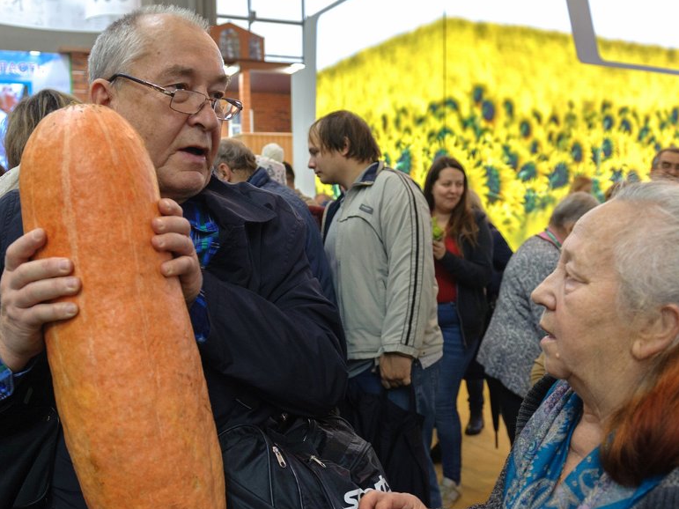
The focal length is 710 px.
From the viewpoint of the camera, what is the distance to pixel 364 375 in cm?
306

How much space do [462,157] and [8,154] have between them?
5.90 meters

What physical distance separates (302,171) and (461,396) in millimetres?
4817

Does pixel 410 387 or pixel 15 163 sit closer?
pixel 15 163

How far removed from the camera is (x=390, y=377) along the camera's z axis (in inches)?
117

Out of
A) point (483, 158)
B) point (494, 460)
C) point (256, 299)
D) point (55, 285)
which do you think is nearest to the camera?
point (55, 285)

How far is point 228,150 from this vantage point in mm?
3525

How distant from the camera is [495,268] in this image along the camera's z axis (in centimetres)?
490

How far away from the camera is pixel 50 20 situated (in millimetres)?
9912

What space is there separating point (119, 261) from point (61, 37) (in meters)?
10.3

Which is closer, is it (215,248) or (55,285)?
(55,285)

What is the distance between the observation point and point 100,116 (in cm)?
98

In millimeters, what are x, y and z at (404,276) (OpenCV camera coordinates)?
(267, 95, 2964)

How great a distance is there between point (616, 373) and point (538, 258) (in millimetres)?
2214

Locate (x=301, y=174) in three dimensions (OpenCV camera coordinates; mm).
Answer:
(-545, -1126, 10057)

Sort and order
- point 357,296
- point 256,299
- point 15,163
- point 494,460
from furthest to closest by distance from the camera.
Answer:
point 494,460, point 357,296, point 15,163, point 256,299

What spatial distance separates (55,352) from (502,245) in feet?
13.7

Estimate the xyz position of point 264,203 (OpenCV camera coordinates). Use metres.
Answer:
(-0.15, -0.10, 1.37)

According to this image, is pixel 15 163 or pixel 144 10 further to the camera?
pixel 15 163

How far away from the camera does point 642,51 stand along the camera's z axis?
8.94m

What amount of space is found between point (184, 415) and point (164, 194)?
0.51 m

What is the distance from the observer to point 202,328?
3.62ft

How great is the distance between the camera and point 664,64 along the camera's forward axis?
912 cm
